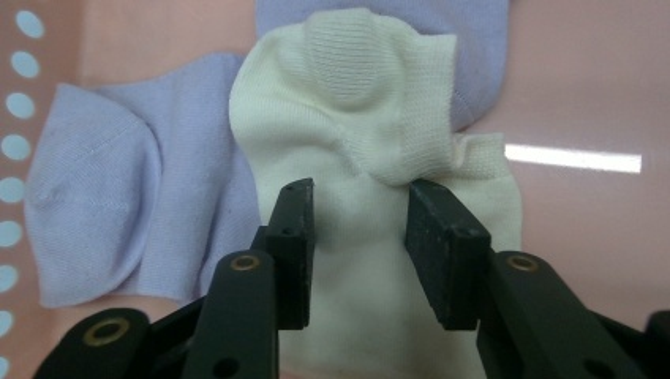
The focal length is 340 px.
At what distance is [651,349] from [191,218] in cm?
11.4

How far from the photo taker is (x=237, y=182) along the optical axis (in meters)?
0.118

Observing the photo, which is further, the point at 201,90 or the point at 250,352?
the point at 201,90

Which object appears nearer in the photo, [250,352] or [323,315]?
[250,352]

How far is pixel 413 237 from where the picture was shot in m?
0.086

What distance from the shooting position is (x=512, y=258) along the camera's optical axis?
0.220ft

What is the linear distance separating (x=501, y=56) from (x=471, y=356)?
8.7 cm

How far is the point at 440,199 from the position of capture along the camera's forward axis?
3.08 inches

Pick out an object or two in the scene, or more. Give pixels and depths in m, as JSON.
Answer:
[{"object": "cream sock", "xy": [372, 101], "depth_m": 0.100}]

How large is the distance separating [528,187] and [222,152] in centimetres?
9.8

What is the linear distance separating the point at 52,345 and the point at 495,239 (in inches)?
6.37

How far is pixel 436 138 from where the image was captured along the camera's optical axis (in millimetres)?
93

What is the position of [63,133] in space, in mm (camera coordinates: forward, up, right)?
(121, 20, -96)

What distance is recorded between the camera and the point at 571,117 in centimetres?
10.4

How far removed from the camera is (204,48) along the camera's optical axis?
0.131 metres

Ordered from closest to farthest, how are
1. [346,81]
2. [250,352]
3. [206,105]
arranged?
[250,352], [346,81], [206,105]

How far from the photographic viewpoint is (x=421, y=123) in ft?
0.310

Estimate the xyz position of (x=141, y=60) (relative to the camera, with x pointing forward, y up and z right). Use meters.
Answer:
(0.136, 0.051, -0.077)
